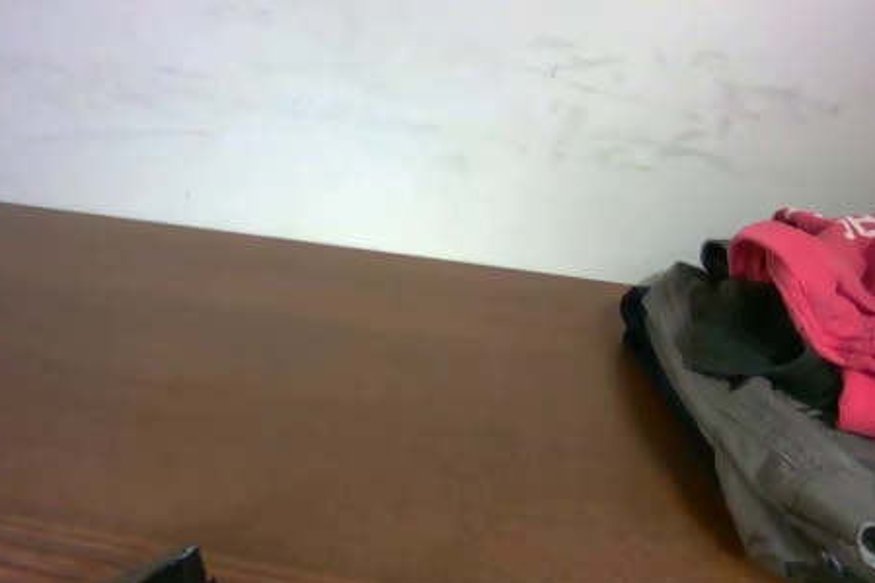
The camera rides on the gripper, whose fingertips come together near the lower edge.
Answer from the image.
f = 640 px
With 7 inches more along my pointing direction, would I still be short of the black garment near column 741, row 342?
Yes.
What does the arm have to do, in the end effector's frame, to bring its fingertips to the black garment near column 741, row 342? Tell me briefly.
Move 5.5 inches right, 3.2 inches down and 10.8 inches forward.
